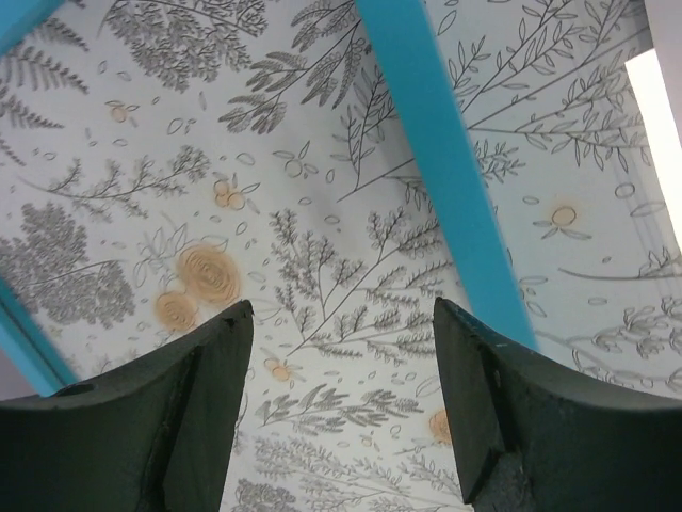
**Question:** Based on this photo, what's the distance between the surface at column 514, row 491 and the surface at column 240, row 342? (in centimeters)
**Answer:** 8.6

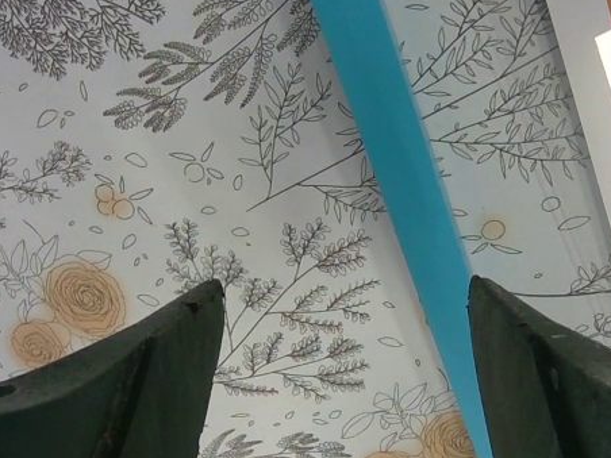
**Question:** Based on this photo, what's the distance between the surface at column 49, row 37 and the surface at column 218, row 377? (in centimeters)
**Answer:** 15.5

